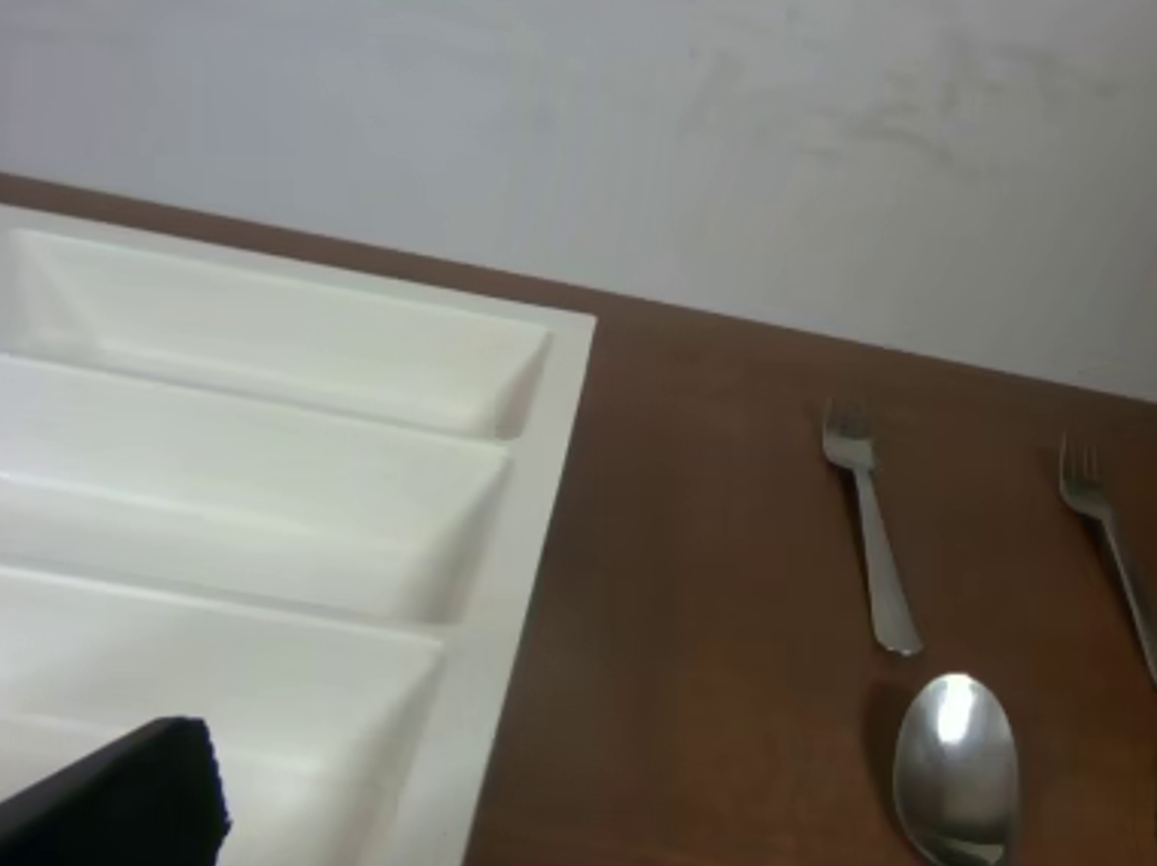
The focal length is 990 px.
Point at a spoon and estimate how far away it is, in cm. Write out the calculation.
Location: (955, 761)
Opposite edges: (900, 815), (1015, 815)
Size in the image = 1015 - 900 = 115 px
Actual size: about 3.6 cm
Distance from the camera = focal length * actual size / size in the image = 990 * 3.6 / 115 = 31.0 cm
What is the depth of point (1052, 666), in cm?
38.8
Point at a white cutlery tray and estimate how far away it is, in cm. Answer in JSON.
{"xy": [138, 472], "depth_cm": 36.2}
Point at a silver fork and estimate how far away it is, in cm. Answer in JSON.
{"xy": [848, 426], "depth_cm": 52.3}
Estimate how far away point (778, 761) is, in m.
0.320
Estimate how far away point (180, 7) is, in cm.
54.8
